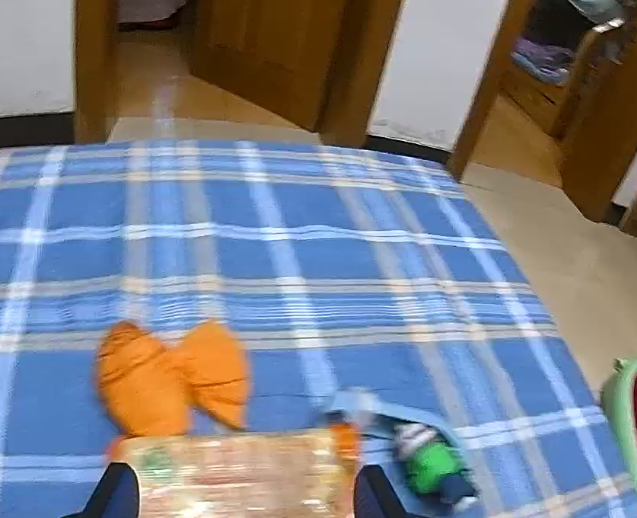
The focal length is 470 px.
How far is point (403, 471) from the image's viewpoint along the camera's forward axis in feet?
0.618

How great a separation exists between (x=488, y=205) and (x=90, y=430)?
1.810 metres

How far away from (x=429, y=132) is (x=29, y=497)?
1718 mm

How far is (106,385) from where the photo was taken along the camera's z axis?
167mm

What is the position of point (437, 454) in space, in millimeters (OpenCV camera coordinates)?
(51, 78, 178)

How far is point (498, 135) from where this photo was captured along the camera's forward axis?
2587mm

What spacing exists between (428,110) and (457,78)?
0.164 metres

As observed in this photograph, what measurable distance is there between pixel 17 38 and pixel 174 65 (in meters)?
1.178

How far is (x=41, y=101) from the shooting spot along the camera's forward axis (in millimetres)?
1299

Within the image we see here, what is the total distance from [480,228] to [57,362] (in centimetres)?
31.8

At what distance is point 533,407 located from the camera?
0.237 meters

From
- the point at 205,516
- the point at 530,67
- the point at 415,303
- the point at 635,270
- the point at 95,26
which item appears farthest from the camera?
the point at 530,67

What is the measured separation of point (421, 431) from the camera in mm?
186

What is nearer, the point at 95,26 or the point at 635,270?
the point at 95,26

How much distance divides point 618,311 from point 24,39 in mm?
2205

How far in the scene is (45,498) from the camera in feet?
0.454

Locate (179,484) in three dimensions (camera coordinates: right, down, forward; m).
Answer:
(-0.046, 0.075, 0.140)

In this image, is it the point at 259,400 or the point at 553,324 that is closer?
the point at 259,400

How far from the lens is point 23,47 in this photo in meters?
1.160

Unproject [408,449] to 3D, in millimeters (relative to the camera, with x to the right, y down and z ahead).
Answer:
(39, 77, 181)

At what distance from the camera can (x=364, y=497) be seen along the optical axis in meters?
0.104

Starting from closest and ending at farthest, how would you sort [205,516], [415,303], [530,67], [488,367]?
[205,516]
[488,367]
[415,303]
[530,67]

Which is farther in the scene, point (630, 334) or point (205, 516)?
point (630, 334)
